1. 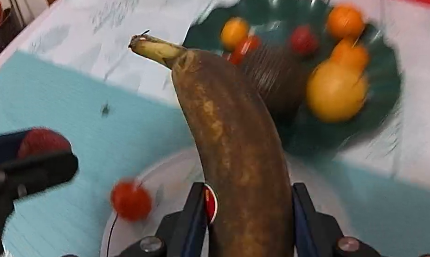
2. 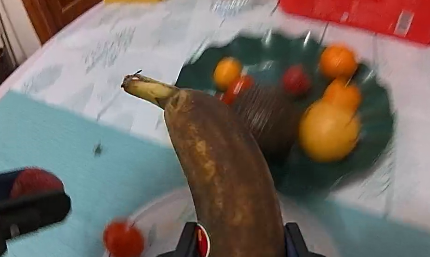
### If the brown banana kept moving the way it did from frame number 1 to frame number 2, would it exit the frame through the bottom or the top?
The bottom

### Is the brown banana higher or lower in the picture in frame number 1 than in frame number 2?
Higher

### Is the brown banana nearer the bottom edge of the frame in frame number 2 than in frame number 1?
Yes

